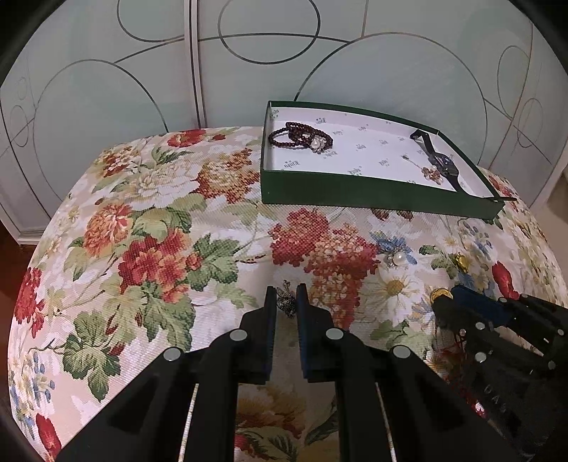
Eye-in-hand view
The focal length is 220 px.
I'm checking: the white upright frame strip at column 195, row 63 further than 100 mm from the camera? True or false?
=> true
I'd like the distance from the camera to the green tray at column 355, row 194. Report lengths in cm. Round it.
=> Looking through the camera, the green tray at column 355, row 194 is about 18 cm away.
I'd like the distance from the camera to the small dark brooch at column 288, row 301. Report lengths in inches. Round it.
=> The depth of the small dark brooch at column 288, row 301 is 5 in.
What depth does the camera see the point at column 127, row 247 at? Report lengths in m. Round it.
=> Relative to the camera, the point at column 127, row 247 sits at a depth of 0.15 m.
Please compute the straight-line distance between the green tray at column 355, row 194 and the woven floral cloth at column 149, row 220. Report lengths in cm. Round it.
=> Going straight from the green tray at column 355, row 194 to the woven floral cloth at column 149, row 220 covers 18 cm.
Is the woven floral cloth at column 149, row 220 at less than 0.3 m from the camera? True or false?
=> true
